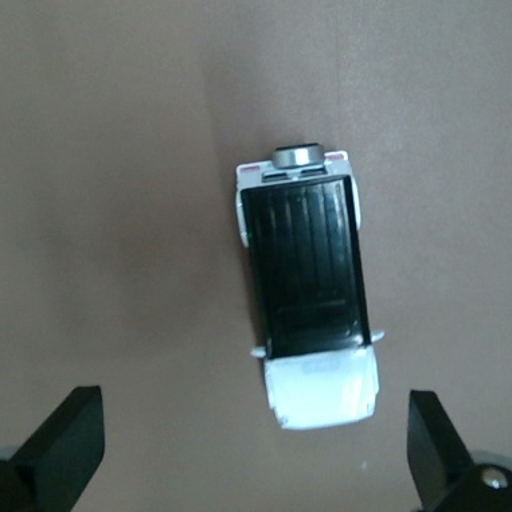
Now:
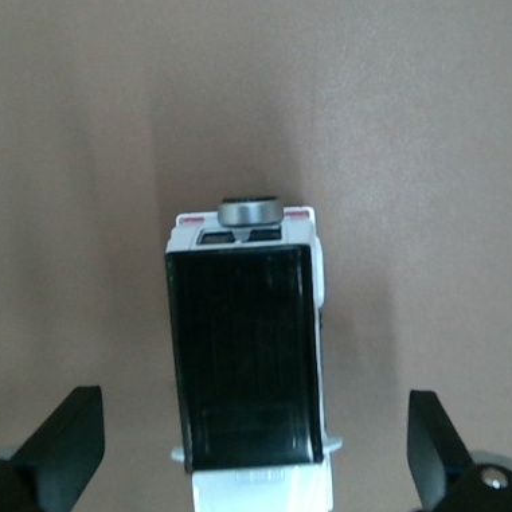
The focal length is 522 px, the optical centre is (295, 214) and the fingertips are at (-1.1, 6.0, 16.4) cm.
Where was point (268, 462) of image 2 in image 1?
[328, 350]
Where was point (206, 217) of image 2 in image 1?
[261, 165]
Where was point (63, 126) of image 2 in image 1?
[135, 102]
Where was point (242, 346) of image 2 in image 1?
[305, 253]
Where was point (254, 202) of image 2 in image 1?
[301, 148]
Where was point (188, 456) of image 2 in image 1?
[268, 349]
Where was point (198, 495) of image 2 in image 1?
[272, 384]
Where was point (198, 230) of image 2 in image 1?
[259, 173]
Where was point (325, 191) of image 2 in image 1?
[353, 138]
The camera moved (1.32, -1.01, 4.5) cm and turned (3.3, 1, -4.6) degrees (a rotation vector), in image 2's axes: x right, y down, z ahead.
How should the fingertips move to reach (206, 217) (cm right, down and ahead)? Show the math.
Match in image 1: (261, 165)
Lens distortion: small
Corrected for the turn = (261, 165) rotated by (-3.3, -1, 4.6) degrees = (255, 192)
Disparity in x = 255 − 206 = 49 px
Pixels from centre = 255 − 295 = -40 px
Depth = (focal length × move right − pixels from centre × move ahead) / disparity = (522 × 1.32 − (-40) × 4.5) / 49 = (689.04 − (-180)) / 49 = 869.04 / 49 = 17.7 cm
Right of the camera = (x − centre x) × depth / focal length = (206 − 295) × 17.7 / 522 = -3.0 cm
Down from the camera = (y − centre y) × depth / focal length = (217 − 214) × 17.7 / 522 = 0.1 cm
From the fingertips = (right, down, depth) − fingertips = (-3.0, 0.1, 17.7) − (-1.1, 6.0, 16.4) = (-1.9, -5.9, 1.3) cm
Between the fingers? no
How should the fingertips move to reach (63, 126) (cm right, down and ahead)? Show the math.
Match in image 1: (135, 102)
Lens distortion: small
Corrected for the turn = (135, 102) rotated by (-3.3, -1, 4.6) degrees = (135, 120)
Disparity in x = 135 − 63 = 72 px
Pixels from centre = 135 − 295 = -160 px
Depth = (focal length × move right − pixels from centre × move ahead) / disparity = (522 × 1.32 − (-160) × 4.5) / 72 = (689.04 − (-720)) / 72 = 1409.04 / 72 = 19.6 cm
Right of the camera = (x − centre x) × depth / focal length = (63 − 295) × 19.6 / 522 = -8.7 cm
Down from the camera = (y − centre y) × depth / focal length = (126 − 214) × 19.6 / 522 = -3.3 cm
From the fingertips = (right, down, depth) − fingertips = (-8.7, -3.3, 19.6) − (-1.1, 6.0, 16.4) = (-7.6, -9.3, 3.2) cm
Between the fingers? no
